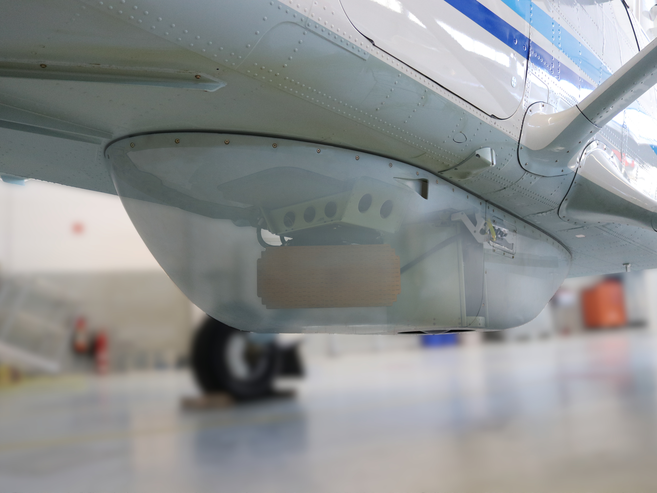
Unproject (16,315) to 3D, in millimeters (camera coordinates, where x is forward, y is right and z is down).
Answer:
(4737, -3368, 747)

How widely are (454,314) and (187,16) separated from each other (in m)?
1.68

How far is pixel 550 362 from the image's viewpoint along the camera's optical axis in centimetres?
718

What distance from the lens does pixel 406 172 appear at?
179cm

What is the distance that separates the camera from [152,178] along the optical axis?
5.30 ft

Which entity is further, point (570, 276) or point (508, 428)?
point (508, 428)

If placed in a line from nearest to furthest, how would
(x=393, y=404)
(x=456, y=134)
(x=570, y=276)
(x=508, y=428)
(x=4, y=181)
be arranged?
1. (x=456, y=134)
2. (x=4, y=181)
3. (x=570, y=276)
4. (x=508, y=428)
5. (x=393, y=404)

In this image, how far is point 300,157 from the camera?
1.59 meters

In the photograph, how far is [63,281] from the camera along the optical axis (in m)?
4.88

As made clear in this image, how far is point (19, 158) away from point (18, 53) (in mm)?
879

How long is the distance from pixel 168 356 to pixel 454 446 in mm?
3237

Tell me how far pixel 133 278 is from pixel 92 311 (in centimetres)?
60

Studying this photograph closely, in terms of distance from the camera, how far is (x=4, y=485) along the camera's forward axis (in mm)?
3702

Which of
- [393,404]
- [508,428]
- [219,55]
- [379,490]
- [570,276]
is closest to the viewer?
[219,55]

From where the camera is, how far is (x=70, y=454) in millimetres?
4412

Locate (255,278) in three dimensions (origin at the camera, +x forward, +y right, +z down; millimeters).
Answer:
(1752, -292, 129)

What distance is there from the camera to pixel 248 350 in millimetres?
6425

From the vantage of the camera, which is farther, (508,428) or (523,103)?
(508,428)

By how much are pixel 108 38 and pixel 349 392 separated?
5933mm

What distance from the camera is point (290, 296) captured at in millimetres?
1743

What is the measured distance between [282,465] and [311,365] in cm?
275

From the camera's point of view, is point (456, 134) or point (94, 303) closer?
point (456, 134)

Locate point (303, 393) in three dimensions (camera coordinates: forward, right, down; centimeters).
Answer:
(622, -36, 211)
